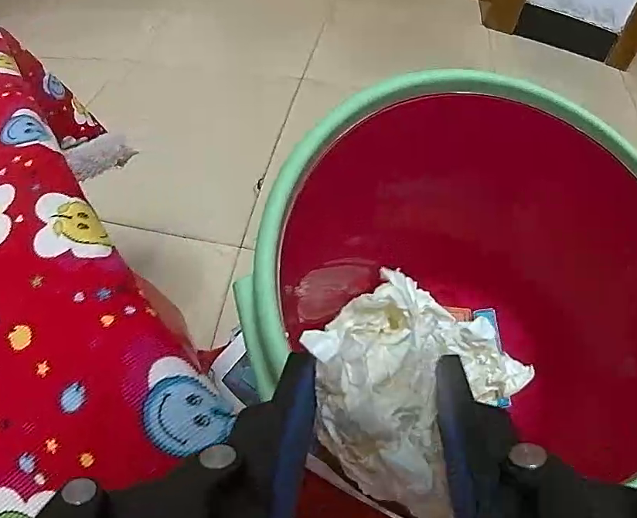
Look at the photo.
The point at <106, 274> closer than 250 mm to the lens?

Yep.

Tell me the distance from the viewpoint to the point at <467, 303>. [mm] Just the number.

412

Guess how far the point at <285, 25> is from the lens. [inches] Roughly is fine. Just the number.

49

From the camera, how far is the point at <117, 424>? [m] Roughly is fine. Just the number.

0.13

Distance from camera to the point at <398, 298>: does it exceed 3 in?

Yep.

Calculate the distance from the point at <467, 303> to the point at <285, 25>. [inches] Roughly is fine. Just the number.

44

